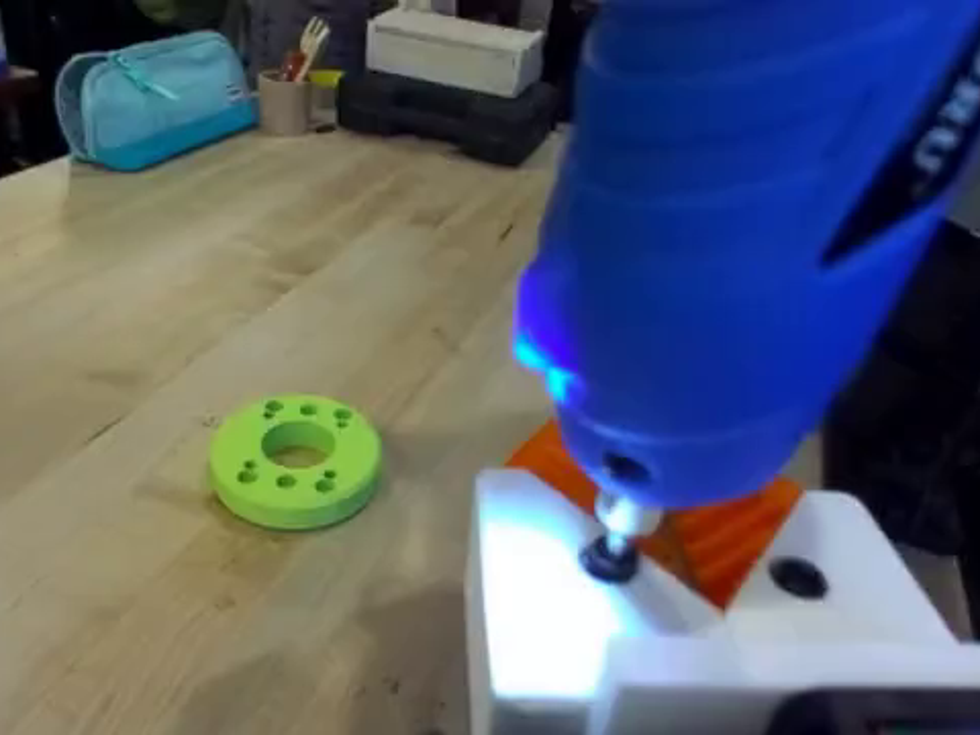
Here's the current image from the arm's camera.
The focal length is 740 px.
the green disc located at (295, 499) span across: 8.3 centimeters
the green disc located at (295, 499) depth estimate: 35.7 centimeters
